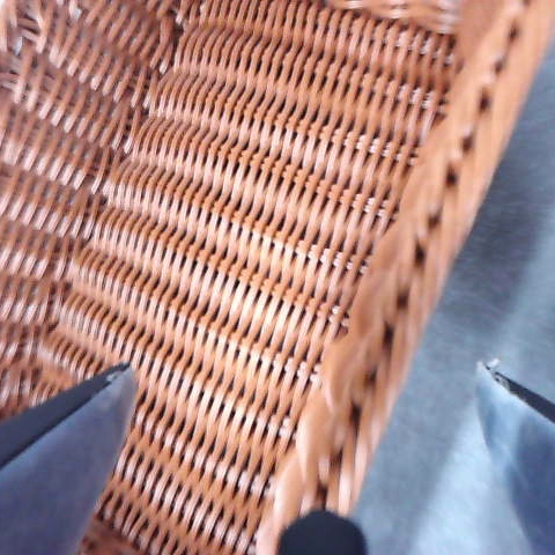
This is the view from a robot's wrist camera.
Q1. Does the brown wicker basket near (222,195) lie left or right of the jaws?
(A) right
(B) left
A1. B

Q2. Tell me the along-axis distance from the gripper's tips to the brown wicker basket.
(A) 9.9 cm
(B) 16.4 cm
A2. A

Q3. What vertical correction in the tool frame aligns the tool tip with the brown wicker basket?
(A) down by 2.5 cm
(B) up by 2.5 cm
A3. B

